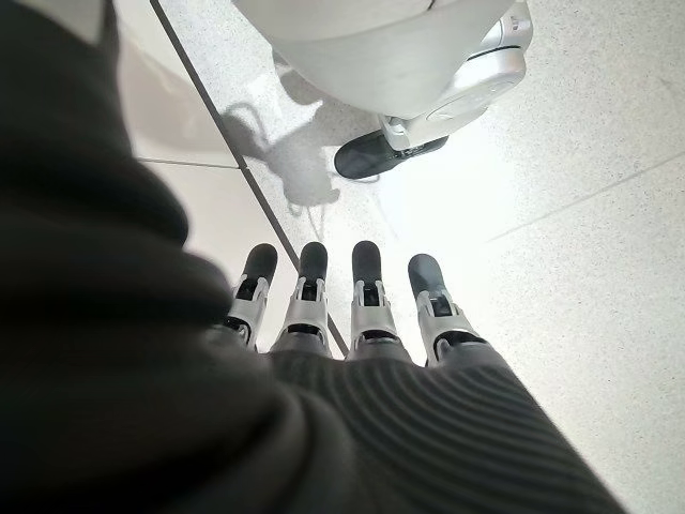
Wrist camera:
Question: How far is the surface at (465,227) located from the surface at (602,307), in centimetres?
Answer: It comes to 24.3 cm.

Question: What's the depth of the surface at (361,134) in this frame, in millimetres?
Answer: It's about 492 mm away.

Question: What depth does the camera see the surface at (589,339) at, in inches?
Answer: About 19.5 in.

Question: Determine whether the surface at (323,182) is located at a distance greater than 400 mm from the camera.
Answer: Yes

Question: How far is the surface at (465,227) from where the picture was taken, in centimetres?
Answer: 49.2 cm or so.

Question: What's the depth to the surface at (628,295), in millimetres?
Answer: Somewhere near 474 mm.

